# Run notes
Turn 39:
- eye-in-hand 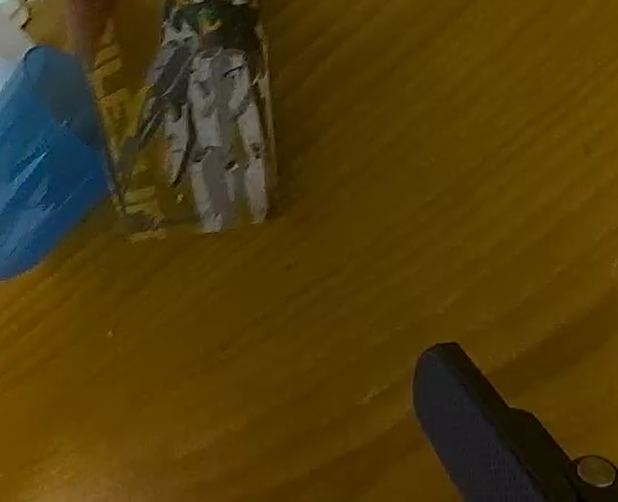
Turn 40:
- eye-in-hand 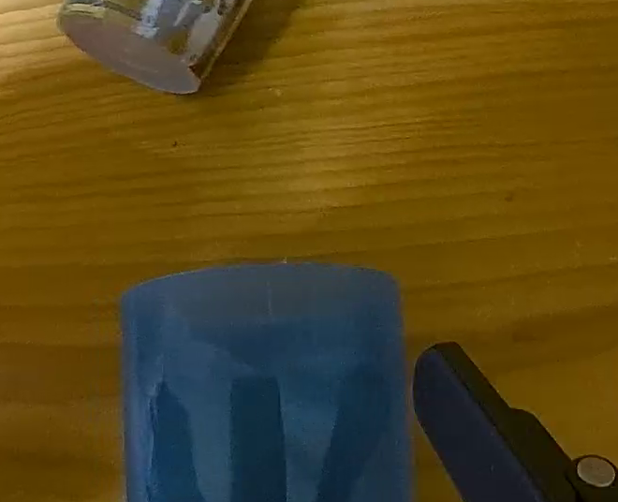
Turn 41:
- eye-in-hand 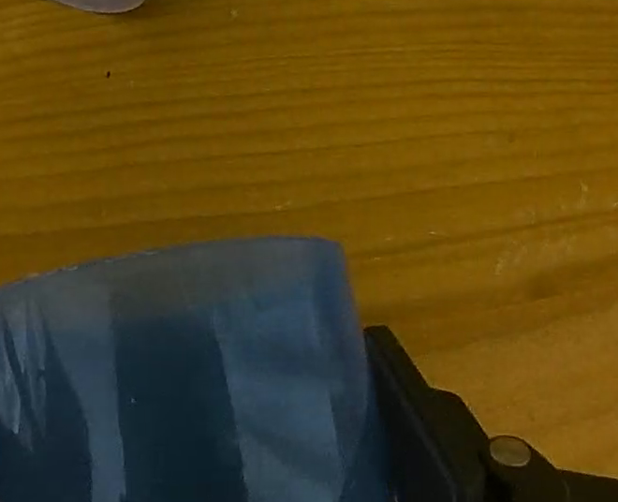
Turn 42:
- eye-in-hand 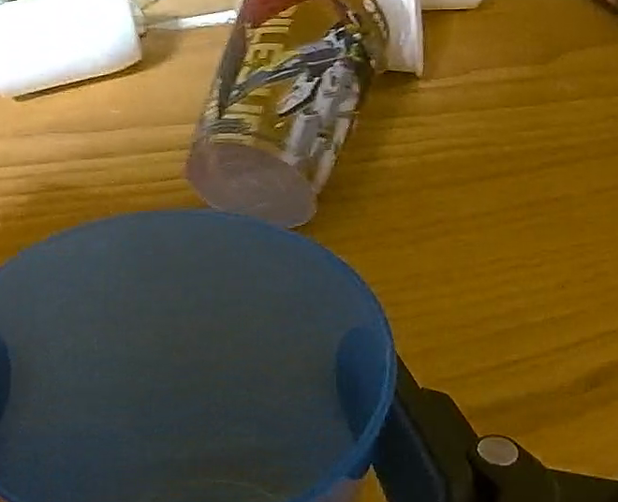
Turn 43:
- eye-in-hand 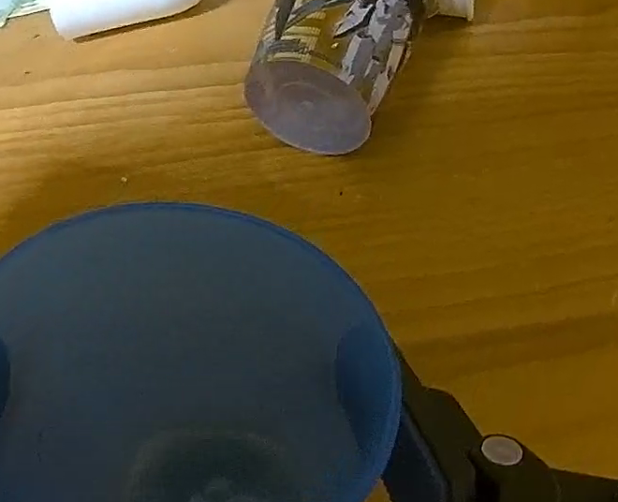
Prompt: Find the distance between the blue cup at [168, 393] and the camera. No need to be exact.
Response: About 113 mm from the camera.

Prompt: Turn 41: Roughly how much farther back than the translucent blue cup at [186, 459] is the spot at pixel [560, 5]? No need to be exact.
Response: The spot at pixel [560, 5] is farther by 109 mm.

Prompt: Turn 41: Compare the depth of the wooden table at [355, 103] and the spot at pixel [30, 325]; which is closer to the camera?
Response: That would be the spot at pixel [30, 325].

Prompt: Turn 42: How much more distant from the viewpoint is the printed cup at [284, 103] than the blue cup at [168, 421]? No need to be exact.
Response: Around 92 mm, I think.

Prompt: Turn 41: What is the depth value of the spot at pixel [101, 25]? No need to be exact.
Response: Looks like 152 mm.

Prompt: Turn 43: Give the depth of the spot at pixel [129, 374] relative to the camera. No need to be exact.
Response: 109 mm from the camera.

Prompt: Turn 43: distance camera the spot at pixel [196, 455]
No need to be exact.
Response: I'd say 116 mm.

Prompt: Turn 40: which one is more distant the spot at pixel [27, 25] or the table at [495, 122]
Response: Probably the spot at pixel [27, 25].

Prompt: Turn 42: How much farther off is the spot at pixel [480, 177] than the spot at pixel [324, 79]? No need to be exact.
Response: Just about 47 mm.

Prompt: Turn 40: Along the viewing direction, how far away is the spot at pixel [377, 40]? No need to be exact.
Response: The spot at pixel [377, 40] sits about 207 mm away.

